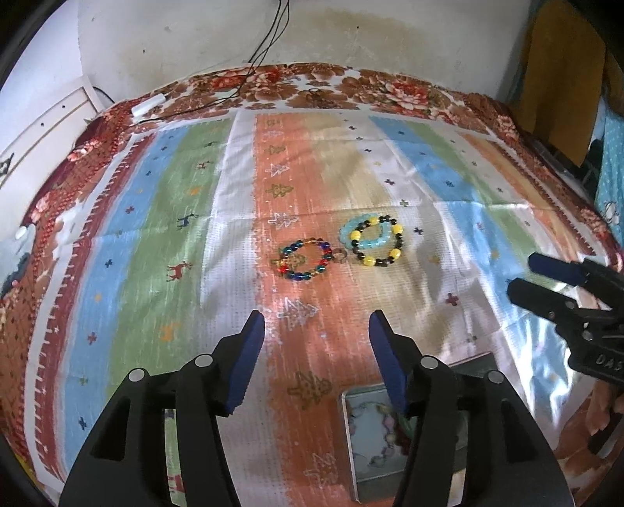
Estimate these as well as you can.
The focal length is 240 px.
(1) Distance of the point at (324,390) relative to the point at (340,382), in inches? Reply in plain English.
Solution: From the point at (340,382) to the point at (324,390) it is 0.7 inches.
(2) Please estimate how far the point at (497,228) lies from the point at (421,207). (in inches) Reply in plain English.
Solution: A straight line from the point at (497,228) to the point at (421,207) would be 6.8 inches long.
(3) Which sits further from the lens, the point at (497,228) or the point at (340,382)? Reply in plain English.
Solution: Comparing how far the point at (340,382) and the point at (497,228) are from the camera, the farther is the point at (497,228).
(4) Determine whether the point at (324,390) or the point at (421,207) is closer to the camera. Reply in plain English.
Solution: Looking at the point at (324,390) and the point at (421,207), the camera sits closer to the point at (324,390).
